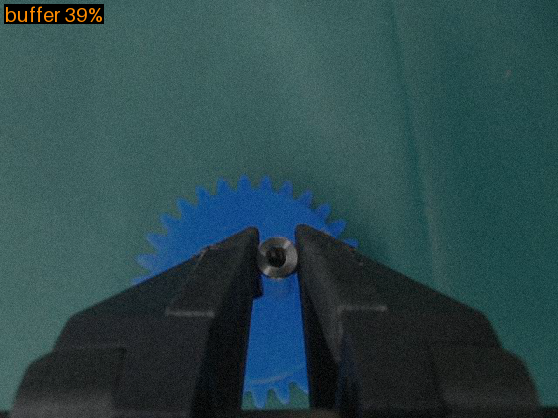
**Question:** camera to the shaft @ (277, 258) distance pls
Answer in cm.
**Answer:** About 15.8 cm.

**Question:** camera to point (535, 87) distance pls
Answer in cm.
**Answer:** About 28.7 cm.

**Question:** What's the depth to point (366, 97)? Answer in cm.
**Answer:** About 28.2 cm.

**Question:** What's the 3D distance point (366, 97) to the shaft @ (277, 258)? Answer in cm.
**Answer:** About 15.0 cm.

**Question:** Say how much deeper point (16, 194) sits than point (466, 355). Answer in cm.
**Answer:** About 18.6 cm.

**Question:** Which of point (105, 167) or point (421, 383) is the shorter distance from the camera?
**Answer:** Point (421, 383).

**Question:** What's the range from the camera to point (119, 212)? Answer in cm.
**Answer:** About 26.4 cm.

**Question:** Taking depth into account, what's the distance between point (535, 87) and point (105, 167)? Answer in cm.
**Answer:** About 21.8 cm.

